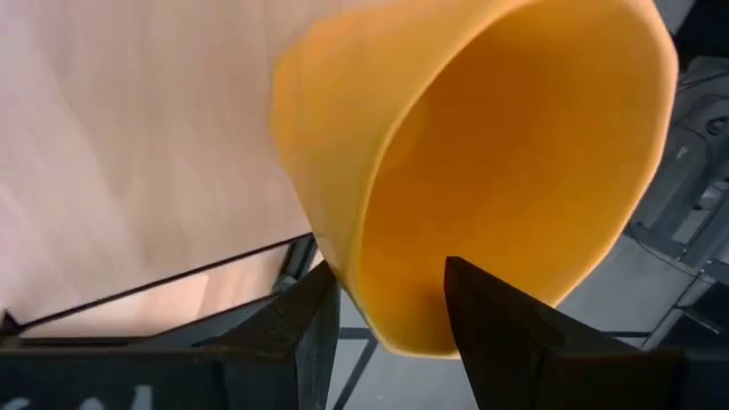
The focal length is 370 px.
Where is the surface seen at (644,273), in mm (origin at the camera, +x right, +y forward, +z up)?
(2205, 2859, -516)

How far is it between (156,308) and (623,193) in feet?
0.658

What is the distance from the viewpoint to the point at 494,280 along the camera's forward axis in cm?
8.8

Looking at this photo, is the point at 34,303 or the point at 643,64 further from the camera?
the point at 34,303

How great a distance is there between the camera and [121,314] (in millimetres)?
172

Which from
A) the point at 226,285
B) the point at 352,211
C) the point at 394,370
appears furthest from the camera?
the point at 394,370

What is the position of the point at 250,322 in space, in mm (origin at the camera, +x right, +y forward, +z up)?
(-20, 66, -21)

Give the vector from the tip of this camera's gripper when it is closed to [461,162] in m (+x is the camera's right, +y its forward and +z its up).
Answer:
(0.029, 0.039, 0.037)

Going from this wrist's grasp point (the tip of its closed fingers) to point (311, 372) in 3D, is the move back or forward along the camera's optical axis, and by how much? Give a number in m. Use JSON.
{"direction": "back", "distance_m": 0.038}

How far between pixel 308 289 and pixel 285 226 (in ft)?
0.344

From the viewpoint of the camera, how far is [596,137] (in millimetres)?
115

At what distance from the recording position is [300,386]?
6.3cm

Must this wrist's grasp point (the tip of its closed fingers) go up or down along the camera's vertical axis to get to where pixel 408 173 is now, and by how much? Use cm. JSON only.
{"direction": "up", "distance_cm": 3.3}

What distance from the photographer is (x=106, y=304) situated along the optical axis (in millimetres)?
165

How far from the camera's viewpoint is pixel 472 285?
0.087m

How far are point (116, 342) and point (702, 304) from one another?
439.6cm

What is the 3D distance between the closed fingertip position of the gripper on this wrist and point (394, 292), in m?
0.011

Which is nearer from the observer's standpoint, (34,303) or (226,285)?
(34,303)

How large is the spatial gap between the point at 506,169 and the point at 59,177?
0.530 ft

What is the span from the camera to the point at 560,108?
4.69 inches

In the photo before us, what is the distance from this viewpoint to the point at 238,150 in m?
0.155

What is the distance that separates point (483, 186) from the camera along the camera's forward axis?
14.3cm

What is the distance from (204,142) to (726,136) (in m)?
2.775

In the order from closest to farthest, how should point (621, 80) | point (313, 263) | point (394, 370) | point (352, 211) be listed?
point (352, 211) < point (621, 80) < point (313, 263) < point (394, 370)

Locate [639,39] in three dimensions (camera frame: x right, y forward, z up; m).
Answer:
(0.067, 0.088, 0.040)

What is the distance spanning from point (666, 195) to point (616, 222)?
9.075 feet

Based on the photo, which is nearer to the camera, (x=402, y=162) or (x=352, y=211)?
(x=352, y=211)
